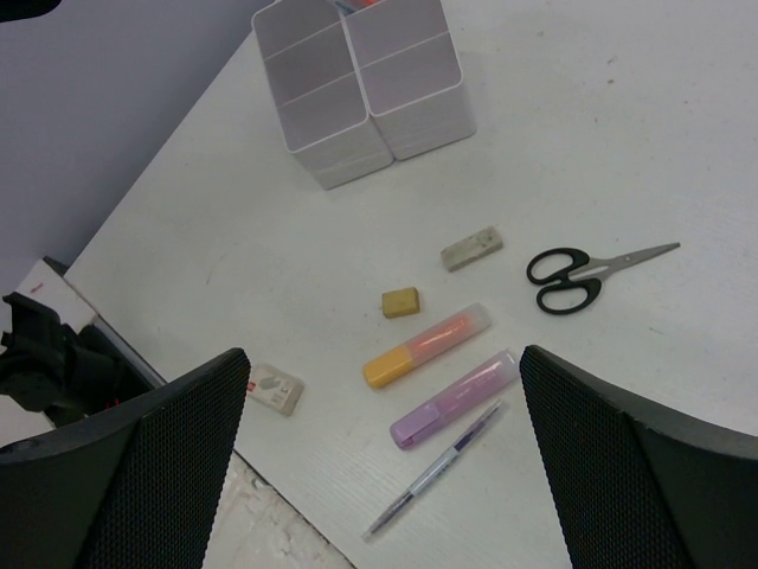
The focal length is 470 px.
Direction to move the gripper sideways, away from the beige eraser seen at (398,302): left.
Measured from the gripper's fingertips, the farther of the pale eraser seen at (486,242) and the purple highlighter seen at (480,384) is the pale eraser.
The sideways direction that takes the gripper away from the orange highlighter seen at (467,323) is left.
